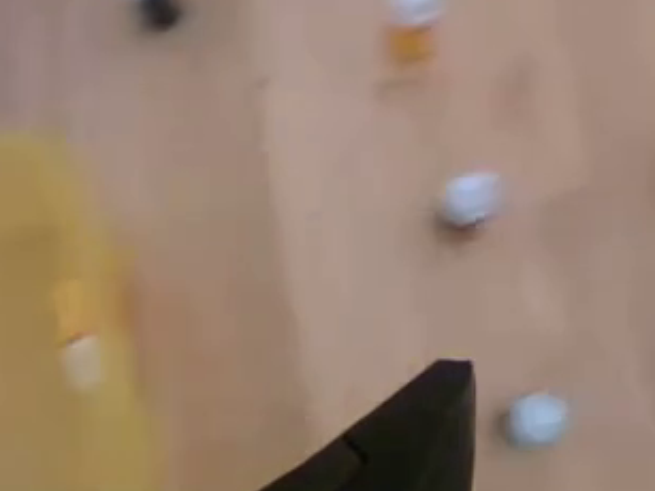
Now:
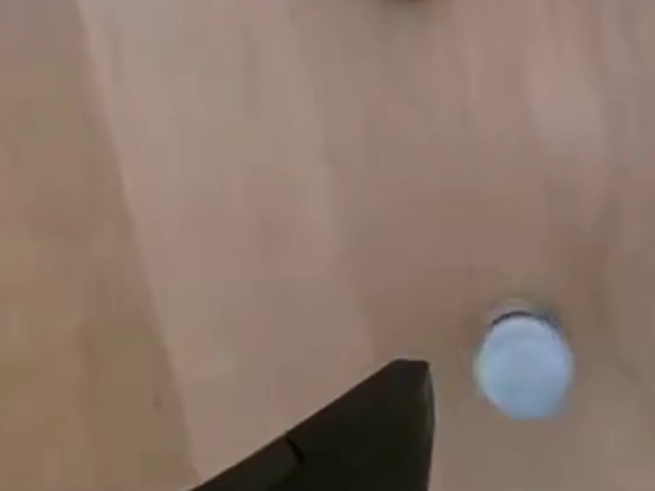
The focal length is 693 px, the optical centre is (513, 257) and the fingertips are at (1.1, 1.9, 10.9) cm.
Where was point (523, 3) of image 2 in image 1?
[515, 249]
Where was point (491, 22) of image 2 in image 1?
[499, 257]
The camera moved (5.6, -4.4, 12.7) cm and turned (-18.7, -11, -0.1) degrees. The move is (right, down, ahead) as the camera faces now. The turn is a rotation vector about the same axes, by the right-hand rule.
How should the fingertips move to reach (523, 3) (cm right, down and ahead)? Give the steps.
Same point in image 1: (515, 249)
Lens distortion: small
Without the rotation = (515, 249) rotated by (18.7, 11, 0.1) degrees = (656, 10)
Parallax in x = 656 - 523 = 133 px
Pixels from centre = 656 - 513 = 143 px
Depth = (focal length · move right - pixels from centre · move ahead) / parallax = (693 · 5.6 - 143 · 12.7) / 133 = (3880.8 - 1816.1) / 133 = 2064.7 / 133 = 15.5 cm
Right of the camera = (x - centre x) · depth / focal length = (523 - 513) · 15.5 / 693 = 0.2 cm
Down from the camera = (y - centre y) · depth / focal length = (3 - 257) · 15.5 / 693 = -5.7 cm
From the fingertips = (right, down, depth) - fingertips = (0.2, -5.7, 15.5) - (1.1, 1.9, 10.9) = (-0.9, -7.6, 4.6) cm
Would closing now pinch that exact spot? no
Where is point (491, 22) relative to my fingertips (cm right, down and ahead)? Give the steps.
Same point in image 1: (499, 257)
Lens distortion: small
Without the rotation = (499, 257) rotated by (18.7, 11, 0.1) degrees = (638, 20)
Parallax in x = 638 - 491 = 147 px
Pixels from centre = 638 - 513 = 125 px
Depth = (focal length · move right - pixels from centre · move ahead) / parallax = (693 · 5.6 - 125 · 12.7) / 147 = (3880.8 - 1587.5) / 147 = 2293.3 / 147 = 15.6 cm
Right of the camera = (x - centre x) · depth / focal length = (491 - 513) · 15.6 / 693 = -0.5 cm
Down from the camera = (y - centre y) · depth / focal length = (22 - 257) · 15.6 / 693 = -5.3 cm
From the fingertips = (right, down, depth) - fingertips = (-0.5, -5.3, 15.6) - (1.1, 1.9, 10.9) = (-1.6, -7.2, 4.7) cm
Would closing now pinch that exact spot? no
